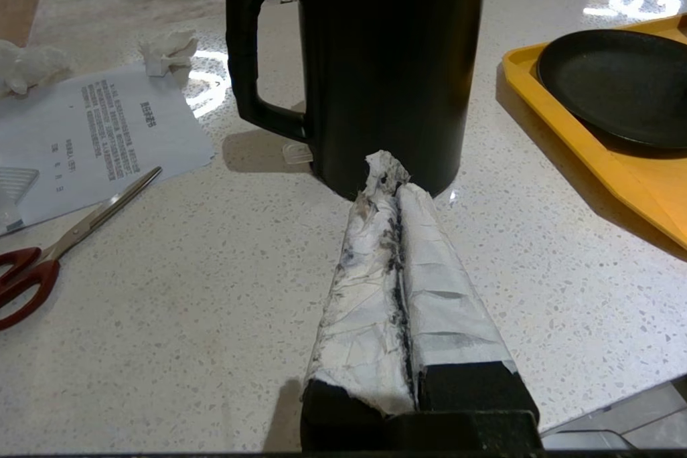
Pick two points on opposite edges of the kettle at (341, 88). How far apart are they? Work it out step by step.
True size ≈ 17.3 cm
Edge pixels: (232, 88), (471, 88)
Size in the image = 471 - 232 = 239 px
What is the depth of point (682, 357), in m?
0.288
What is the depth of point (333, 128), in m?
0.331
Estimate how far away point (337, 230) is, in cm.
35.9
